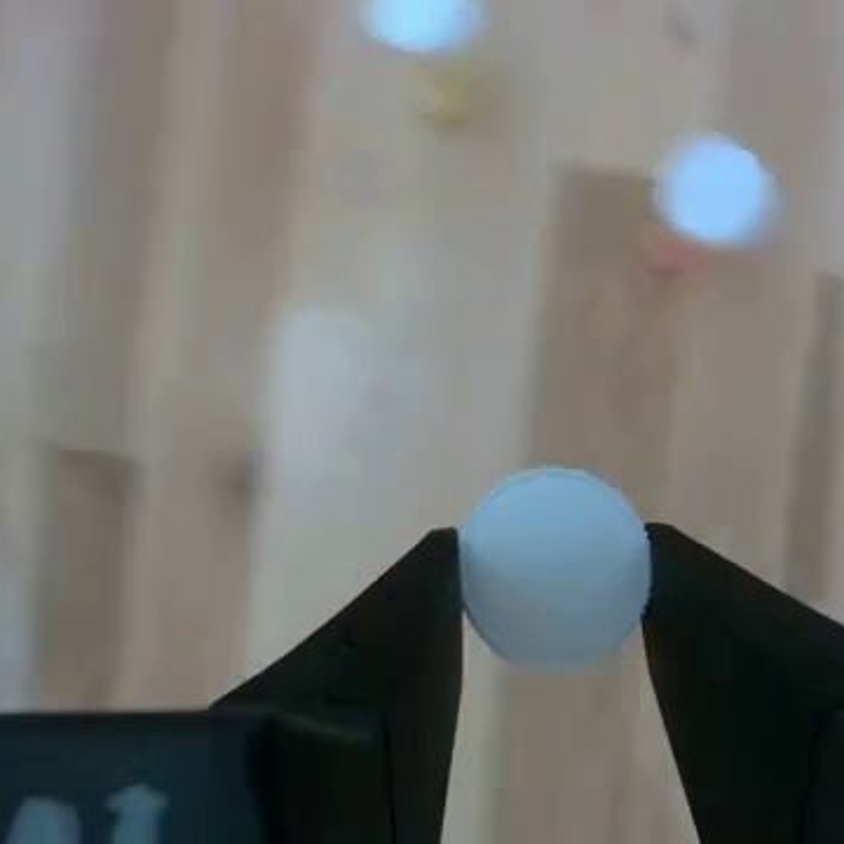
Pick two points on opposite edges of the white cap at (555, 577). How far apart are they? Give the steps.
Physical size ≈ 2.6 cm
Edges: (555, 470), (555, 669)
Size in pixels = 669 - 470 = 199 px
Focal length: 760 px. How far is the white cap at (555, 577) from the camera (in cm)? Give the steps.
Depth = focal length × physical size / size in pixels = 760 × 2.6 / 199 = 9.9 cm
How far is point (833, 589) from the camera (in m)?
0.26
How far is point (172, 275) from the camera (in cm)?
26.2
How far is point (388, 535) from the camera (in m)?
0.26
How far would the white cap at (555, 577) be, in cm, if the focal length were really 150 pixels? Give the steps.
Depth = focal length × physical size / size in pixels = 150 × 2.6 / 199 = 2.0 cm
